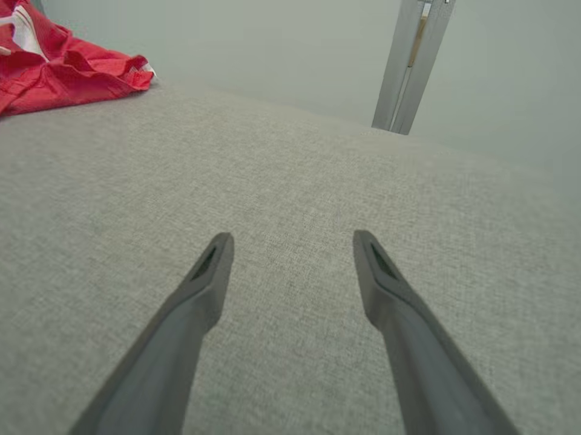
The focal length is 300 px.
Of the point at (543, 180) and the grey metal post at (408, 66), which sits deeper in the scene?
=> the grey metal post at (408, 66)
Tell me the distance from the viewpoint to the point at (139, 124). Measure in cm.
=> 25.7cm
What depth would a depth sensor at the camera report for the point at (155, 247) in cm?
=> 15.1cm
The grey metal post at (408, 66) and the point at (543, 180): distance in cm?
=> 36.6cm
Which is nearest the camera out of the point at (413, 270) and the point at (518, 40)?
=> the point at (413, 270)
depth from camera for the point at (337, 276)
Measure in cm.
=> 14.6cm
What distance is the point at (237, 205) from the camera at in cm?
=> 18.1cm
